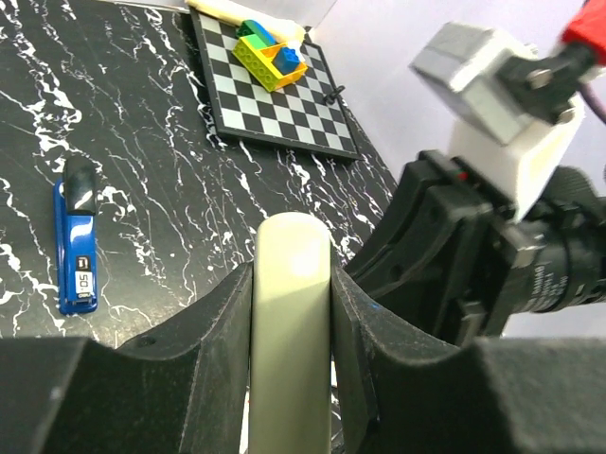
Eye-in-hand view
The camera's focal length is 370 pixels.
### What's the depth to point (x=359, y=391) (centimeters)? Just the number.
7.1

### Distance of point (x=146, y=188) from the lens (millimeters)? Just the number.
460

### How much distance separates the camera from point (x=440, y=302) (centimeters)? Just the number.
17.3

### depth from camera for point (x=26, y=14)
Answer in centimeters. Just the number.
47.1

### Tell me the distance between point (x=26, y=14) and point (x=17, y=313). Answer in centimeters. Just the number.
39.1

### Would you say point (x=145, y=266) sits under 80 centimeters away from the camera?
yes

